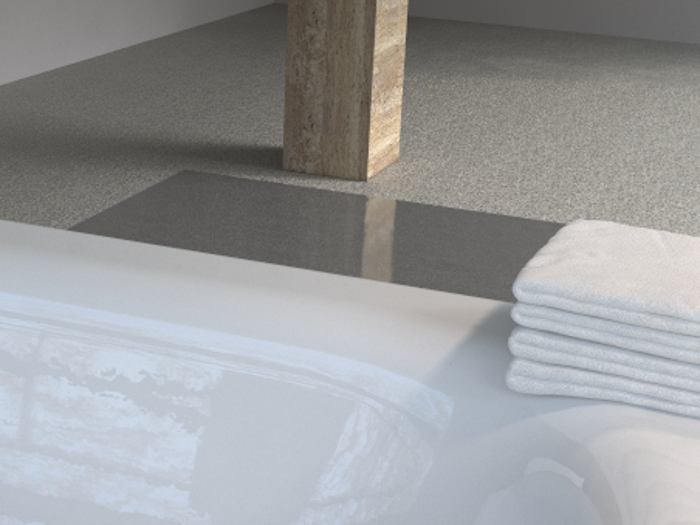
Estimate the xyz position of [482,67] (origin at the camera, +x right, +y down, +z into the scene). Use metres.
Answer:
(0.61, -0.90, 6.34)

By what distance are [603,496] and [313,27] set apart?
9.90 feet

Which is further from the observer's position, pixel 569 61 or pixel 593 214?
pixel 569 61

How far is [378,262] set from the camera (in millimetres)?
3581

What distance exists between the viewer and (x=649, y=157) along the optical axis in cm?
483

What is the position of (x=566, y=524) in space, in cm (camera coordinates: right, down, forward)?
(23, 27, 145)

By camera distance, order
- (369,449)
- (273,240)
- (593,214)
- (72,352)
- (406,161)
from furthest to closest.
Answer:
(406,161), (593,214), (273,240), (72,352), (369,449)

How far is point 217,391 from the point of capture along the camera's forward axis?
71.2 inches

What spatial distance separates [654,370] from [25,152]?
3.30m

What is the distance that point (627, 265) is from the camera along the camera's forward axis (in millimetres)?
1628

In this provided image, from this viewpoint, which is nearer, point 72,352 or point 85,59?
point 72,352

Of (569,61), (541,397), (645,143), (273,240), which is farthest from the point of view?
(569,61)

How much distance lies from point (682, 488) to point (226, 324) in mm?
679

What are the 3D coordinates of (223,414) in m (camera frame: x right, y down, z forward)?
(-0.17, 0.20, 1.80)

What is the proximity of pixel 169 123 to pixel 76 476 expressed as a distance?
3235 mm

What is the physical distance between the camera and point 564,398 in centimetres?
160

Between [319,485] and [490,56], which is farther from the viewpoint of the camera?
[490,56]

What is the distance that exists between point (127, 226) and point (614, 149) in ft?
6.41

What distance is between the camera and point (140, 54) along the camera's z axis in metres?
6.24

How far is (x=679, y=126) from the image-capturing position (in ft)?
17.5

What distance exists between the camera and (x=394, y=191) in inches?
167

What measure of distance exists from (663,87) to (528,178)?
6.13 ft

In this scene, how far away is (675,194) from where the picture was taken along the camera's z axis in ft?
14.3
